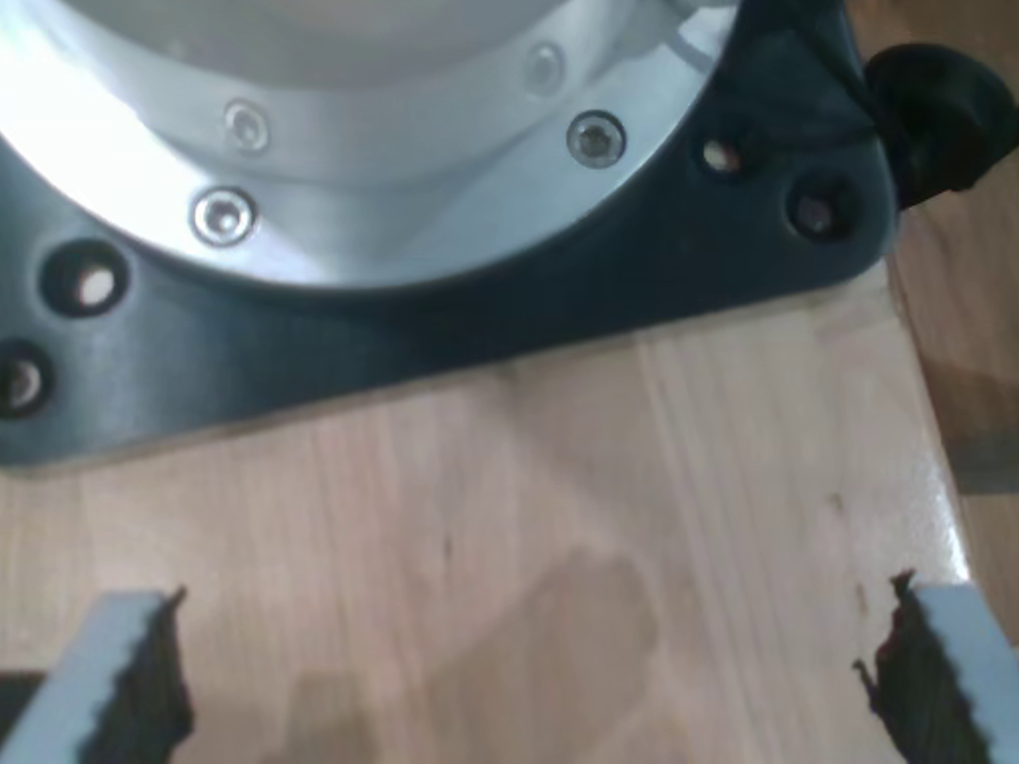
**Question:** I'm curious how wide the plug is.
**Answer:** 2.0cm

**Question:** the depth at the plug?
**Answer:** 19.2cm

